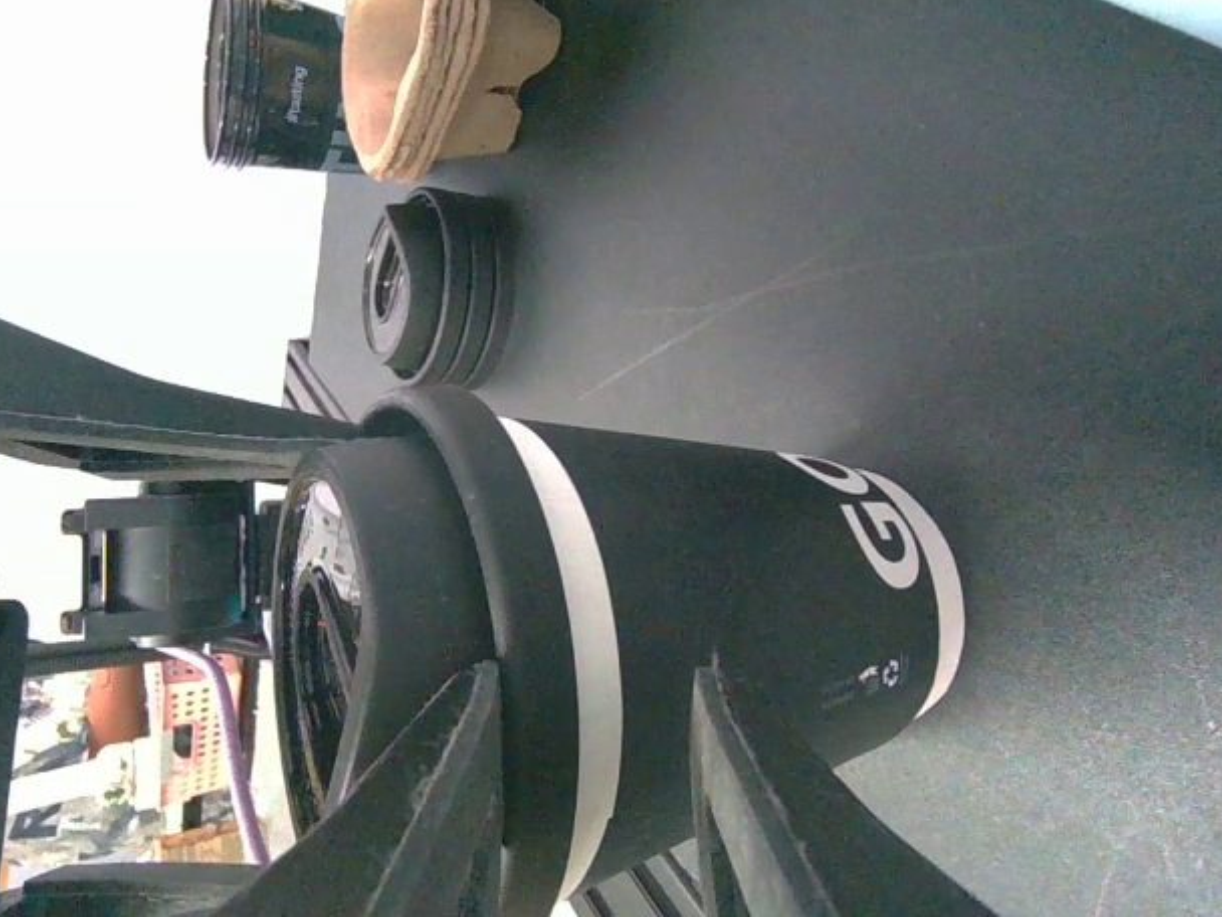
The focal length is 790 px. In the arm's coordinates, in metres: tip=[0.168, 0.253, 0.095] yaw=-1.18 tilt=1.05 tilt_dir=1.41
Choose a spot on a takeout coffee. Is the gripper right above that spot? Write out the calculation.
Takeout coffee: at (748, 558)
Where the gripper would land: (601, 710)
Error right in the image ≈ -0.007 m, after correcting for the viewing angle (in raw pixels, the point is right of the landing spot)
Error up in the image ≈ 0.016 m
Image right, in the arm's axes = (cos(yaw), sin(yaw)) = (cos(-1.18), sin(-1.18)) = (0.381, -0.925)
Image up, in the arm's axes = (-sin(yaw), cos(yaw)) = (0.925, 0.381)
Move = error right × image right + error up × image up = -0.007 × (0.381, -0.925) + 0.016 × (0.925, 0.381) = (0.012, 0.013) m
New position = tip + move = (0.168, 0.253) + (0.012, 0.013) = (0.180, 0.266) m
Distance to move = √(0.012² + 0.013²) = 0.018 m
Lined up (within 0.02 m)? 0.018 < 0.02, so yes
